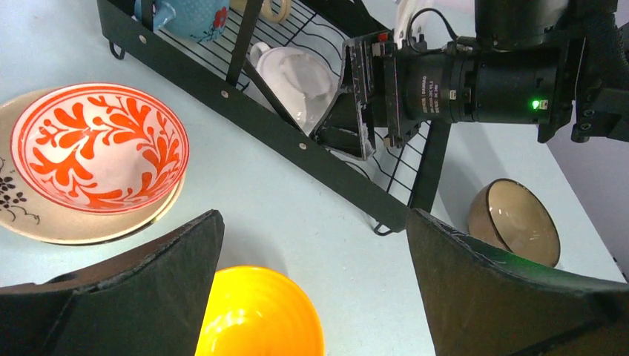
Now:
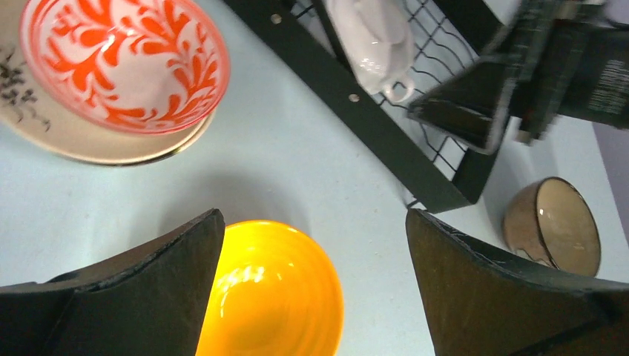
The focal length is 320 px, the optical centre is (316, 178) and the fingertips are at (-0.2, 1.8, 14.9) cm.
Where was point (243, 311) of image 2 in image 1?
[230, 350]
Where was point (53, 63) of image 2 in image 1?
[38, 167]
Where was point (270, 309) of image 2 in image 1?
[255, 345]
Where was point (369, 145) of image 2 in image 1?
[326, 183]
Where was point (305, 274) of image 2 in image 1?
[284, 309]
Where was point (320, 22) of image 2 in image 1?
[259, 90]
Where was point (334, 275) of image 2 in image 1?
[308, 304]
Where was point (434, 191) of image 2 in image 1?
[391, 212]
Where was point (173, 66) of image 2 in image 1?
[142, 148]
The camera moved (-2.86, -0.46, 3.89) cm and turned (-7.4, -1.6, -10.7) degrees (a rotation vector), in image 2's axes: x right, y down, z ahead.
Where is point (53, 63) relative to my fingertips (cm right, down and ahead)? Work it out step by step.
In image 1: (38, 167)
Lens distortion: small, but the point shifts too little to triangulate reliably
Depth ≈ 19.2 cm
Right of the camera ≈ -16.1 cm
Down from the camera ≈ -7.0 cm
From the fingertips = (right, down, depth) − fingertips = (-16.1, -7.0, 19.2) − (-0.2, 1.8, 14.9) = (-15.9, -8.8, 4.3) cm
Between the fingers? no
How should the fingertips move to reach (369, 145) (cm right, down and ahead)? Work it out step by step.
In image 1: (326, 183)
Lens distortion: small
With the camera's turn undone = (326, 183) rotated by (7.4, 1.6, 10.7) degrees = (338, 144)
Shift in x = 338 − 369 = -31 px
Pixels from centre = 338 − 316 = 22 px
Depth = (focal length × move right − pixels from centre × move ahead) ÷ shift = (320 × (-2.86) − 22 × 3.89) ÷ (-31) = (-915.2 − 85.58) ÷ (-31) = -1000.78 ÷ (-31) = 32.3 cm
Right of the camera = (x − centre x) × depth ÷ focal length = (369 − 316) × 32.3 ÷ 320 = 5.3 cm
Down from the camera = (y − centre y) × depth ÷ focal length = (145 − 178) × 32.3 ÷ 320 = -3.3 cm
From the fingertips = (right, down, depth) − fingertips = (5.3, -3.3, 32.3) − (-0.2, 1.8, 14.9) = (5.5, -5.1, 17.4) cm
Between the fingers? no
